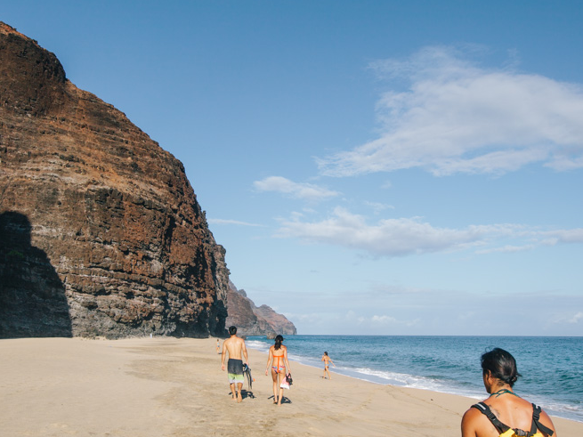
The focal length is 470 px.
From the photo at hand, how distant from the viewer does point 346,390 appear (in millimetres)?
17242

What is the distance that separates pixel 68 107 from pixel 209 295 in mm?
23465

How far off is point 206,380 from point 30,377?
518 cm

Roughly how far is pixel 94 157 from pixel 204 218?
26506mm

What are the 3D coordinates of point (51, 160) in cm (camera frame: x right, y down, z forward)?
(-1914, -461, 3628)

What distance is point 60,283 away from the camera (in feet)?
107

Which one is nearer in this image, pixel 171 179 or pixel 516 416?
pixel 516 416

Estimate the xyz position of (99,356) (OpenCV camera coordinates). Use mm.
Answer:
(-7606, 5419, 18385)

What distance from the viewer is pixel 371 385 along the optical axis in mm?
19990

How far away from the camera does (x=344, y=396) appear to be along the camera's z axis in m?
15.3

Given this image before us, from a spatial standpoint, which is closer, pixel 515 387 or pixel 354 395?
pixel 354 395

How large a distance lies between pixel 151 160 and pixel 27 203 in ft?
42.2

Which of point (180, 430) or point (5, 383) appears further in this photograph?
point (5, 383)

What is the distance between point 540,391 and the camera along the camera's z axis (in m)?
23.2

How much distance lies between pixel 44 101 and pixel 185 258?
18.8 m

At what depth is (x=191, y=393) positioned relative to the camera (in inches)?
461

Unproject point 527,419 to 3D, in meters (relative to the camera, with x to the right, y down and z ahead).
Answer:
(1.40, 1.20, 2.91)

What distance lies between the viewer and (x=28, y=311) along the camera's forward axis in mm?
31571

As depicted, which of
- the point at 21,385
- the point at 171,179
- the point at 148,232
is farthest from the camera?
the point at 171,179

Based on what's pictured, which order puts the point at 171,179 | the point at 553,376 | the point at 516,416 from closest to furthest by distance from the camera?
the point at 516,416, the point at 553,376, the point at 171,179

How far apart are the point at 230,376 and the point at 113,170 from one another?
3282 centimetres

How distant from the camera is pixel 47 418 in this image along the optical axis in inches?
290

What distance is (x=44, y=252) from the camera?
1293 inches
